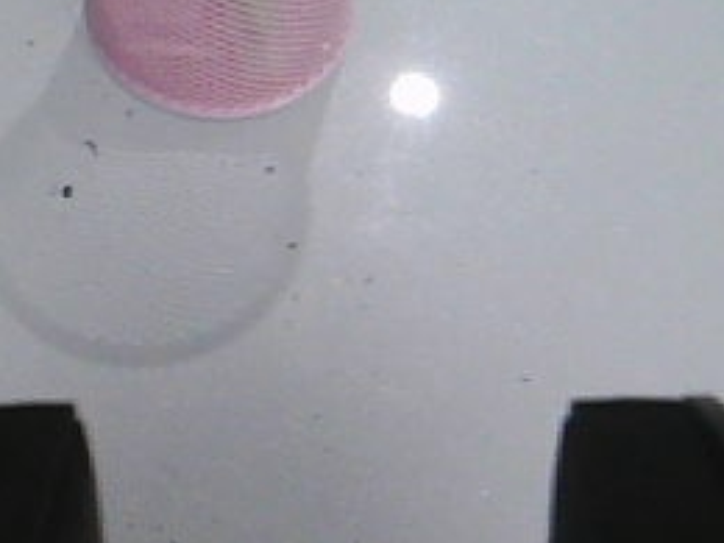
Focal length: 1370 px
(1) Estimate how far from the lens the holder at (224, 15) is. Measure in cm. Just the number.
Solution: 35.2
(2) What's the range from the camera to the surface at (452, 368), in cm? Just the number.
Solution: 37.3
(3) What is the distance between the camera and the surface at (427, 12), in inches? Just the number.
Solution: 16.5
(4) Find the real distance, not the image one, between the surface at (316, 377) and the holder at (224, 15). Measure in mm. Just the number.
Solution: 99
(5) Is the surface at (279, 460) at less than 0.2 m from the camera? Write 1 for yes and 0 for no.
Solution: 0
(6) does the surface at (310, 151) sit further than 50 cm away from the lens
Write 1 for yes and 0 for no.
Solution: 0
